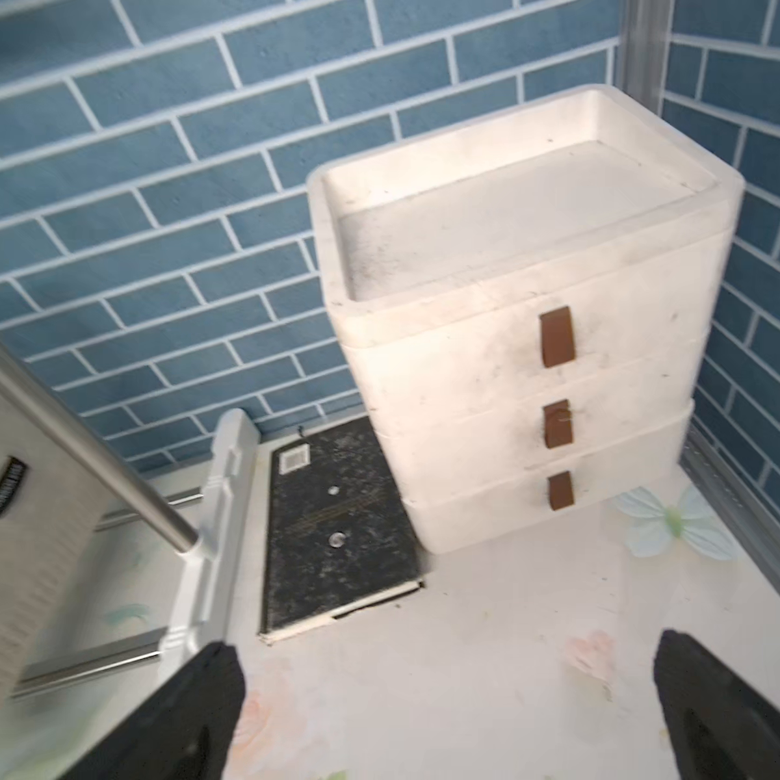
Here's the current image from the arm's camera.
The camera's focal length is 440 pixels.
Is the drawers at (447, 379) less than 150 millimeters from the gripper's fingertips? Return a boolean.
false

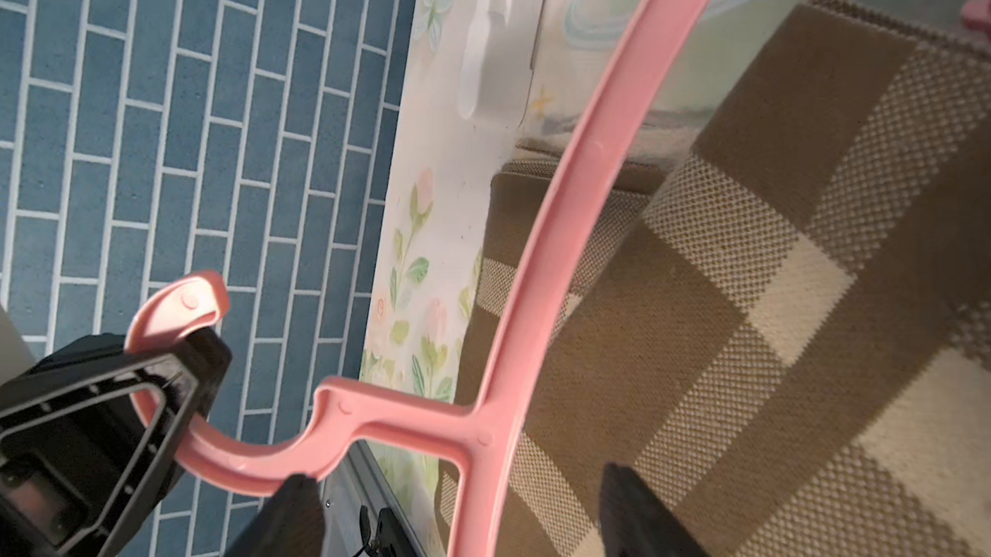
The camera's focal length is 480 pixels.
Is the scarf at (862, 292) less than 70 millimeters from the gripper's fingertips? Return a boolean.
false

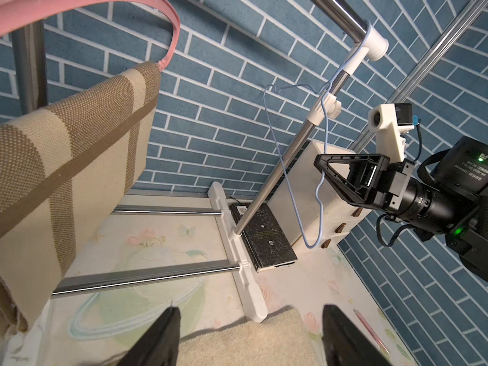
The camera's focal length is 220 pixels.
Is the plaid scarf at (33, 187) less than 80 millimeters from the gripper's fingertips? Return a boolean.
false

